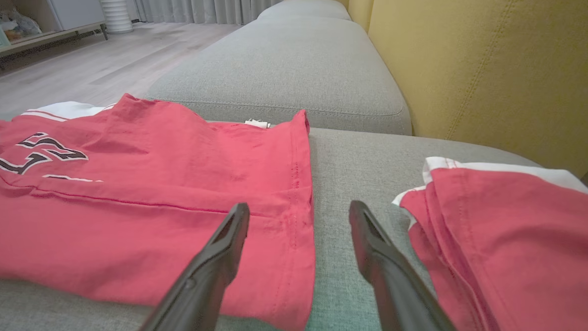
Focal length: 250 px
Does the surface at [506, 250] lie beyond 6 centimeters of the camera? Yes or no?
Yes

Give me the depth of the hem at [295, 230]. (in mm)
Its depth is about 150 millimeters.

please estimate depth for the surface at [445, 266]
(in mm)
The surface at [445, 266] sits about 137 millimeters away.

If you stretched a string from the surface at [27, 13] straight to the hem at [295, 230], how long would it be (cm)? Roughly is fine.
My estimate is 303 centimeters.

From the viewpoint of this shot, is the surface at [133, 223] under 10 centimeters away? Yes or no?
No

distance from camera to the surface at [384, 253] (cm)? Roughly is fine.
Around 8 centimeters.

